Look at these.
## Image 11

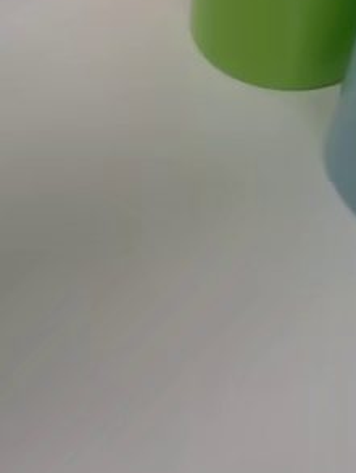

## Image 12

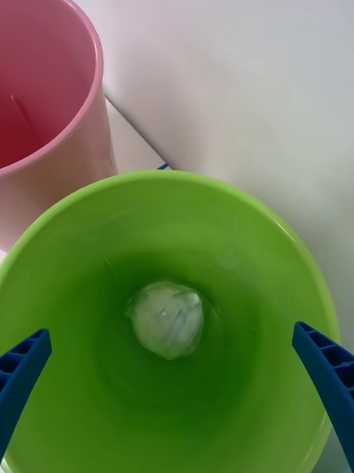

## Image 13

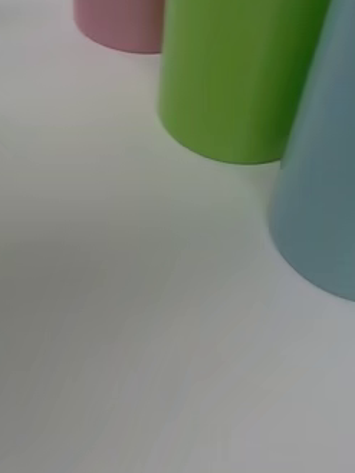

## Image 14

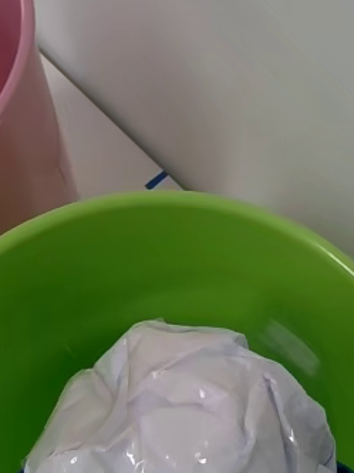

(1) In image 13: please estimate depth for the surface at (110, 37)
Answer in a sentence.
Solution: It's roughly 613 mm from the lens.
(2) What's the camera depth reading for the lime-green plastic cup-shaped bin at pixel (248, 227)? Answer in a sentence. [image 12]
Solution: It's about 187 mm away.
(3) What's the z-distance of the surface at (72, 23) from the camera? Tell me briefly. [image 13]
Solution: Estimated at 644 mm.
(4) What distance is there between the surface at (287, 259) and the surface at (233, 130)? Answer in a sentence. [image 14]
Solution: It comes to 168 mm.
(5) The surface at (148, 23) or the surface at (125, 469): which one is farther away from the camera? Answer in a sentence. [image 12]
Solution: The surface at (148, 23) is the more distant one.
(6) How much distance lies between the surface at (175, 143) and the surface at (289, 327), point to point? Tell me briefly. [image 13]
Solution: Straight line: 211 mm.
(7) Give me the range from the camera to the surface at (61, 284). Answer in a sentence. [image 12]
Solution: The camera is 198 mm from the surface at (61, 284).
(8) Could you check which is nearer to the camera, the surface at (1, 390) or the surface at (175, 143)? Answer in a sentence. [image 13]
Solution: The surface at (1, 390) is closest.
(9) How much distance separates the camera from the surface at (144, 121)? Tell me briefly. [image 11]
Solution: 455 mm, roughly.
